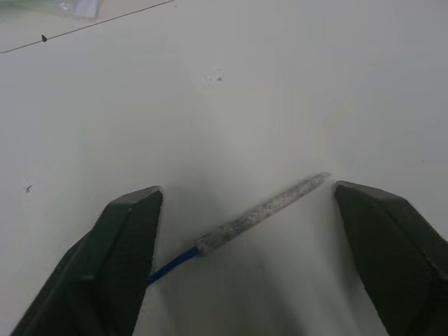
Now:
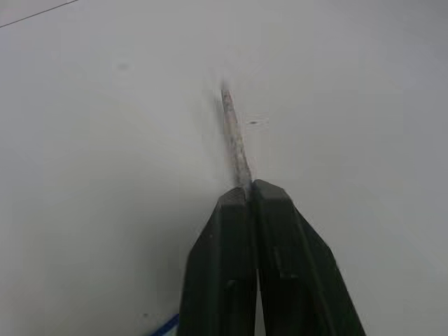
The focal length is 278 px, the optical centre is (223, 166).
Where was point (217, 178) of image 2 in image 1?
[315, 225]
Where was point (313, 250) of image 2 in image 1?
on the gripper
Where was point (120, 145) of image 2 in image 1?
[210, 163]
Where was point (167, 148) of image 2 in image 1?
[262, 176]
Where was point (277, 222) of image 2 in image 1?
on the gripper
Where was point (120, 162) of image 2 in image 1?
[209, 182]
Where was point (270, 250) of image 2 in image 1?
on the gripper
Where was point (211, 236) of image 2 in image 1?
on the gripper
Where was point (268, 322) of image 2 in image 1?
on the gripper
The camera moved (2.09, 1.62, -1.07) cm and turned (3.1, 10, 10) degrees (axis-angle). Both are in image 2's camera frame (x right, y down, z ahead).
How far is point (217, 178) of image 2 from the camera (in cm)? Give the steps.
Same point in image 1: (315, 225)
Lens distortion: small
Corrected for the turn = (315, 225) rotated by (-3.1, -10, -10) degrees = (274, 226)
Disparity in x = 274 - 217 = 57 px
Pixels from centre = 274 - 223 = 51 px
Depth = (focal length * move right - pixels from centre * move ahead) / disparity = (278 * 2.09 - 51 * (-1.07)) / 57 = (581.02 - (-54.57)) / 57 = 635.59 / 57 = 11.2 cm
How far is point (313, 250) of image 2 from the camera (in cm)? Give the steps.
Same point in image 1: it moves with the camera, so can't triangulate
Depth ≈ 6.4 cm
